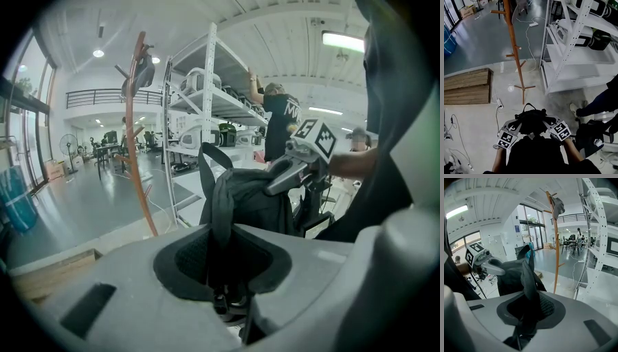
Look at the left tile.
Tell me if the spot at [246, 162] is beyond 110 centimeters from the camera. Yes
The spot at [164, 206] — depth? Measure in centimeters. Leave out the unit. 121.0
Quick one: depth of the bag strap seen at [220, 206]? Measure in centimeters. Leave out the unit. 10.6
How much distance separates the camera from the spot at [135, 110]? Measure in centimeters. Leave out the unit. 387.7
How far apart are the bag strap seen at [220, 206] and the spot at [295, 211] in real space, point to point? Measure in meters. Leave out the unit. 1.048
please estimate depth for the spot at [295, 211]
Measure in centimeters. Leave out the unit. 81.4
